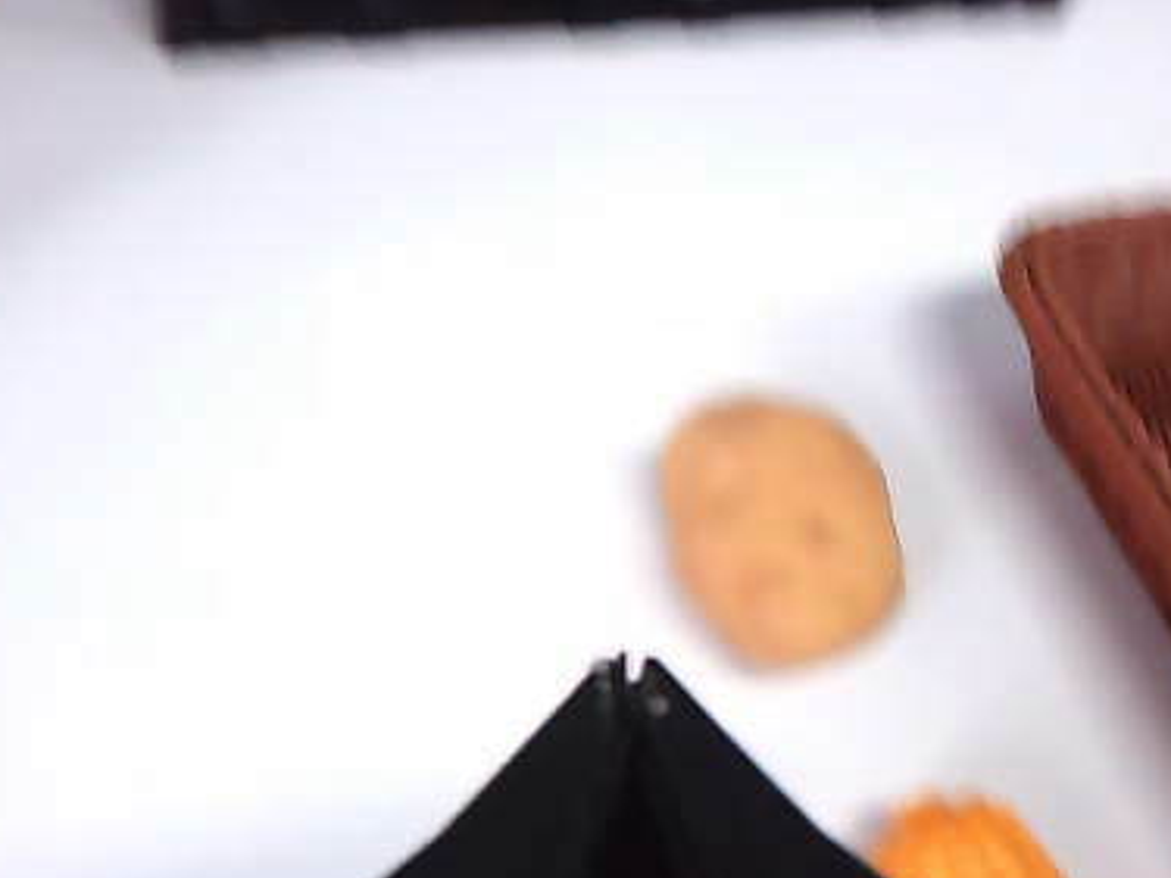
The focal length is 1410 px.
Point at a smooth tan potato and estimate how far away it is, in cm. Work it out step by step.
Position in the image: (775, 498)
Opposite edges: (672, 552), (888, 504)
Apparent size = √((888 − 672)² + (552 − 504)²) = 221 px
Actual size ≈ 6.3 cm
Depth = focal length × actual size ÷ apparent size = 1410 × 6.3 ÷ 221 = 40.2 cm
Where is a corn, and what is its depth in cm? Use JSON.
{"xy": [969, 863], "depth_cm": 34.3}
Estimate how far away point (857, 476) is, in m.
0.402
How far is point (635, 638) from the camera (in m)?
0.428
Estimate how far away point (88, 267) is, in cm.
47.7
